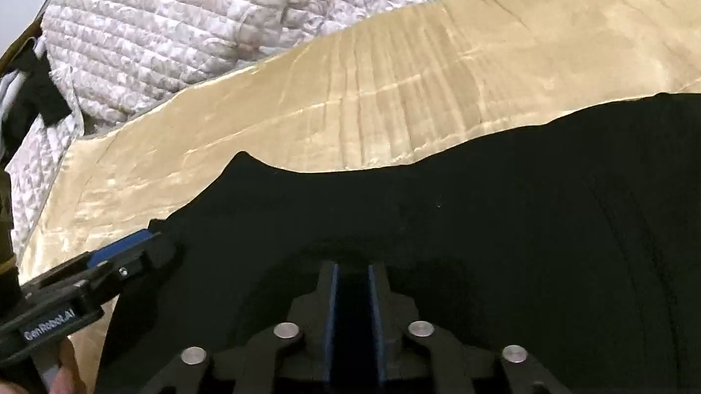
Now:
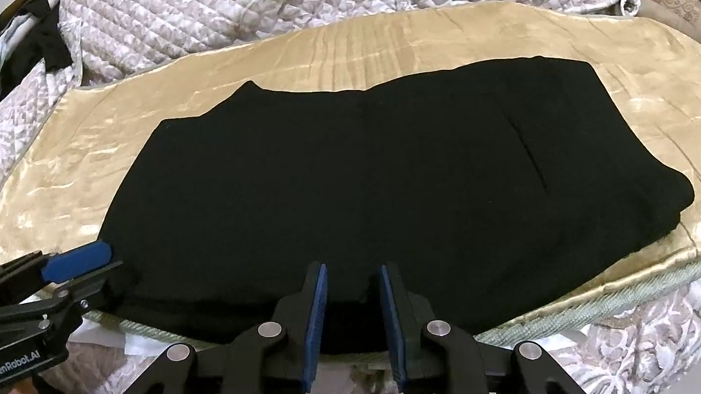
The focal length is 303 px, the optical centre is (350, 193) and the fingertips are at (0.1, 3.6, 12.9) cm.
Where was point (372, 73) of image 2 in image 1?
[415, 115]
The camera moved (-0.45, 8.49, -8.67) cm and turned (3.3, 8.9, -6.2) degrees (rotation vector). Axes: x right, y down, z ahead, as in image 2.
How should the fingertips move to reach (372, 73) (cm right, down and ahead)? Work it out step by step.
Same point in image 1: (415, 115)
Lens distortion: too large to triangulate
Depth by eye ≈ 28.8 cm
Right of the camera ≈ 2.2 cm
Down from the camera ≈ -12.2 cm
Offset = (right, down, depth) - fingertips = (2.2, -12.2, 28.8) - (0.1, 3.6, 12.9) = (2.1, -15.8, 15.9) cm
Between the fingers? no
